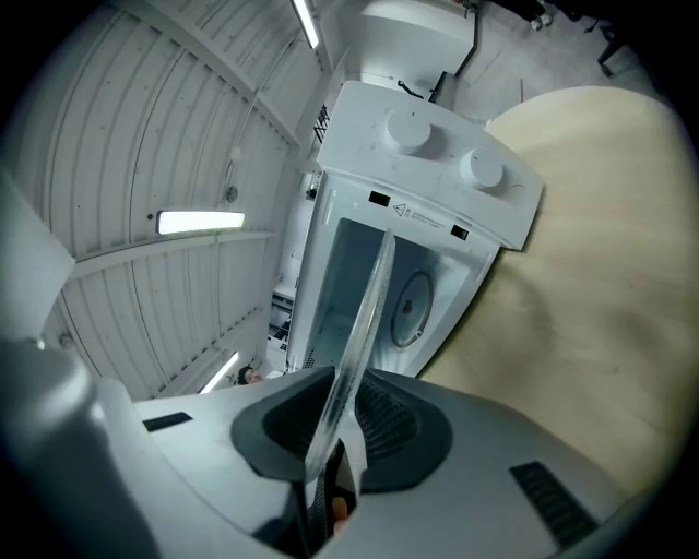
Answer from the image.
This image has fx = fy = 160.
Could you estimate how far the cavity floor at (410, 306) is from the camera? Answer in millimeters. approximately 354 millimeters
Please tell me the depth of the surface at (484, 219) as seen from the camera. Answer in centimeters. approximately 13.7 centimeters
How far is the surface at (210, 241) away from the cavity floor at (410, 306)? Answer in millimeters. approximately 2340 millimeters
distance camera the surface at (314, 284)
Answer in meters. approximately 0.222 meters
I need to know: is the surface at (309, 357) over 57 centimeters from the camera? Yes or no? no
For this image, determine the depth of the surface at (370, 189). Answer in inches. approximately 6.5 inches
